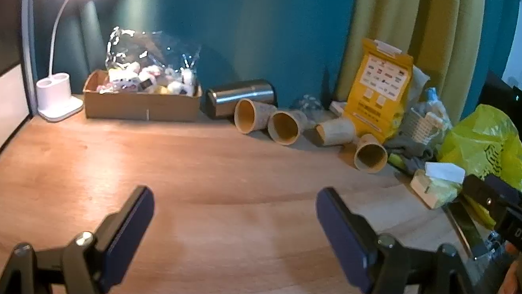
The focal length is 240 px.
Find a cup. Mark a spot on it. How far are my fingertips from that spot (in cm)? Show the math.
Where the fingertips would meet: at (232, 190), depth ≈ 13.1 cm
Cup: at (250, 115), depth ≈ 52.8 cm
Ahead = object depth - fingertip depth = 52.8 - 13.1 = 39.7 cm
Right of the fingertips ≈ 3.8 cm
Down from the fingertips ≈ -6.2 cm
Straight-line distance = sqrt(ahead^2 + right^2 + down^2) = sqrt(39.7^2 + 3.8^2 + (-6.2)^2) = 40.4 cm
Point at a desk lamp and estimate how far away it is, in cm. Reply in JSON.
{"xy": [57, 104], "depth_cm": 43.8}
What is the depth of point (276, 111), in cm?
50.5
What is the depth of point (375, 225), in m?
0.33
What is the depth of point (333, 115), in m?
0.71
